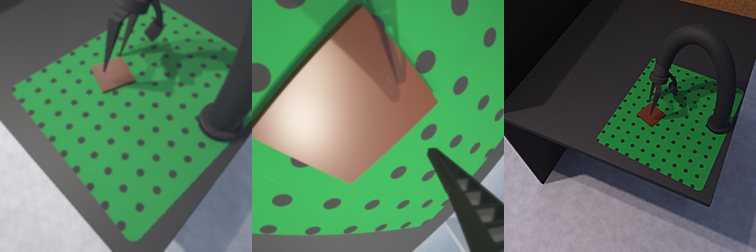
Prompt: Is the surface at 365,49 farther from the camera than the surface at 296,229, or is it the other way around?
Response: The surface at 296,229

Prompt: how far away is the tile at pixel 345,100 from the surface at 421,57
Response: Approximately 2.2 inches

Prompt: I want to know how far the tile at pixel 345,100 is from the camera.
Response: Approximately 4.8 inches

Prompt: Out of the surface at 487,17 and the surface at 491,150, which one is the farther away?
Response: The surface at 491,150

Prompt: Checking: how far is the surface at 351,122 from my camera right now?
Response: Approximately 5.2 inches

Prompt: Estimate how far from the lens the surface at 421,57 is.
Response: Approximately 5.4 inches

